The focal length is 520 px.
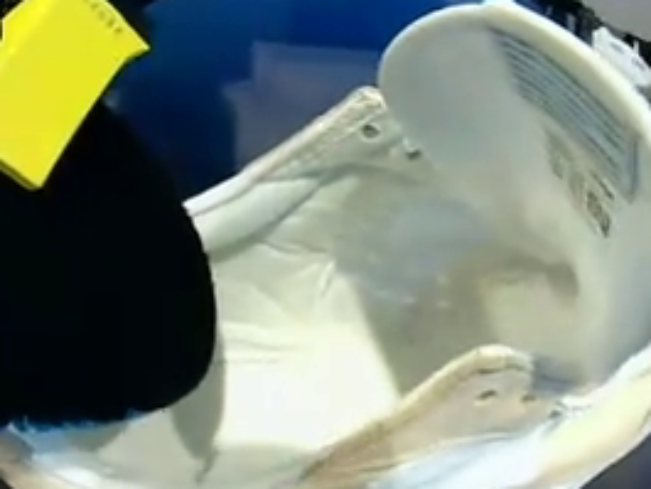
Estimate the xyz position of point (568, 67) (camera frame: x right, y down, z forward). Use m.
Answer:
(0.040, -0.031, 0.076)

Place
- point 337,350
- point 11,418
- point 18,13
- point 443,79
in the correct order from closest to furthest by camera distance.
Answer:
point 11,418
point 18,13
point 443,79
point 337,350

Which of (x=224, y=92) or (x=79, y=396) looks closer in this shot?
(x=79, y=396)

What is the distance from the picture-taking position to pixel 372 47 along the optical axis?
365 mm

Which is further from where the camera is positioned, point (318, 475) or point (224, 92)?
point (224, 92)

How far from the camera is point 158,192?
12.1cm

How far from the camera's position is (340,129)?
0.129 metres

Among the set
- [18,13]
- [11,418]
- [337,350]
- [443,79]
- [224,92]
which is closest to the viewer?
[11,418]

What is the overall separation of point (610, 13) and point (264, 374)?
2.664 m

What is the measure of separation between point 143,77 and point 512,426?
30.6 cm

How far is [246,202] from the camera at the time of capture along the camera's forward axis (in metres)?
0.142

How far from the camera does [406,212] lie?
6.07 inches

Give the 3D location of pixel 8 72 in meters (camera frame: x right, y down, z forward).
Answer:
(-0.052, -0.033, 0.075)

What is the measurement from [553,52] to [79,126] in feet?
0.280

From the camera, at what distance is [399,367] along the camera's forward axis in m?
0.181

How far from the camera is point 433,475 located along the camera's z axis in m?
0.114

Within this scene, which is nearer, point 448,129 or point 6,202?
point 6,202

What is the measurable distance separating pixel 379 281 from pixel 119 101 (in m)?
0.217

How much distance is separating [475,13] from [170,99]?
10.07 inches

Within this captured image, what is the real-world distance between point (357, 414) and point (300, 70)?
0.795 ft

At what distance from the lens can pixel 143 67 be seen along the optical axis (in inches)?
12.87

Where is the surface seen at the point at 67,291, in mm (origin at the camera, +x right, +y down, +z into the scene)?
(-44, 6, 82)

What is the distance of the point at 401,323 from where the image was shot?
0.182 metres
